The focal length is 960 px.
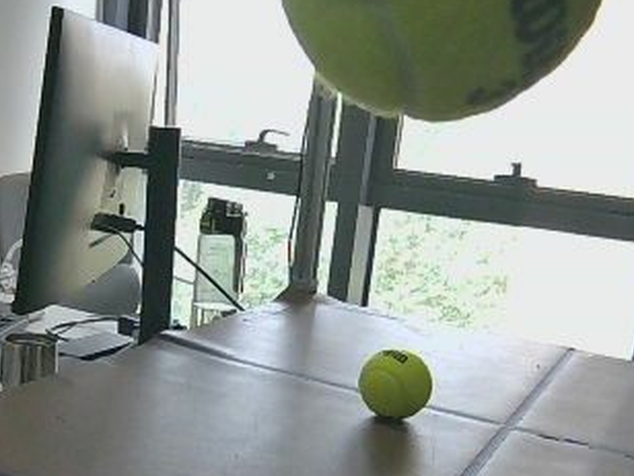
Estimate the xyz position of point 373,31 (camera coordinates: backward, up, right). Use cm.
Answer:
(-18.8, 3.9, 1.0)

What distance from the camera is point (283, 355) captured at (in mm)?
1082

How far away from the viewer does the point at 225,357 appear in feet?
3.446

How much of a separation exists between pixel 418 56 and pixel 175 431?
2.120 ft

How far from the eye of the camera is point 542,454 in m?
0.854

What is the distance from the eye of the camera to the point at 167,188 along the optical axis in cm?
121.5

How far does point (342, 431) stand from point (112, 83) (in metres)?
0.561

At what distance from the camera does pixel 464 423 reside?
91.4 cm

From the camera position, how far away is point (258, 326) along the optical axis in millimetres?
1203

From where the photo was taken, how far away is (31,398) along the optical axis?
0.826 metres

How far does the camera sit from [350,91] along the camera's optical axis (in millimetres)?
205

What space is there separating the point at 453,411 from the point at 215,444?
0.924 ft

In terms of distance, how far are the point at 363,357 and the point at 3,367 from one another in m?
0.412

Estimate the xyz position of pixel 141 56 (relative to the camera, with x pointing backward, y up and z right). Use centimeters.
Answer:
(-130.4, 24.4, -23.8)

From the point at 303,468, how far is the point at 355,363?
0.339 m

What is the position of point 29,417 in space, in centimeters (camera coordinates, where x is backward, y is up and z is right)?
(-78.3, -15.1, -24.2)

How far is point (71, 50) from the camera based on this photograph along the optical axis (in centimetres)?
99.4
